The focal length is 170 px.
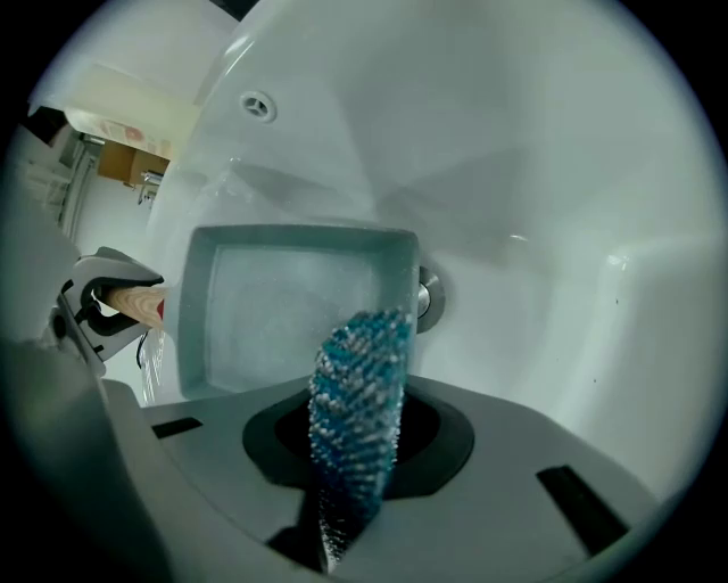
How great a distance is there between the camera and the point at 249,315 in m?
0.14

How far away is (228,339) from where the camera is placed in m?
0.14

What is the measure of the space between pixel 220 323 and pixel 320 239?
13.5 centimetres

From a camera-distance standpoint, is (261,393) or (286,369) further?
(286,369)

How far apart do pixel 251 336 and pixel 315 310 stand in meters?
0.07

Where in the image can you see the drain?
[425,300]

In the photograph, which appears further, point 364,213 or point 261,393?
point 364,213

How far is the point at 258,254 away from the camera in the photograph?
146 mm

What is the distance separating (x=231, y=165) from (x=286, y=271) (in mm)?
141

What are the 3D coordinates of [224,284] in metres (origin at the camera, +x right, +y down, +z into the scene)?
(-0.139, -0.004, 0.145)

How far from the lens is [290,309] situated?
14.4 cm

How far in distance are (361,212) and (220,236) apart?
137 millimetres

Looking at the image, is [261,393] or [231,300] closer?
[261,393]

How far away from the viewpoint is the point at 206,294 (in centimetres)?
14.1

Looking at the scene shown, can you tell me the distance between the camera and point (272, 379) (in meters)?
0.14

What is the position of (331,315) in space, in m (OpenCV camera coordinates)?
(-0.027, 0.024, 0.144)

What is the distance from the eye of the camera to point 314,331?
0.14 meters

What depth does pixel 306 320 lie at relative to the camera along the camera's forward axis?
0.14 metres
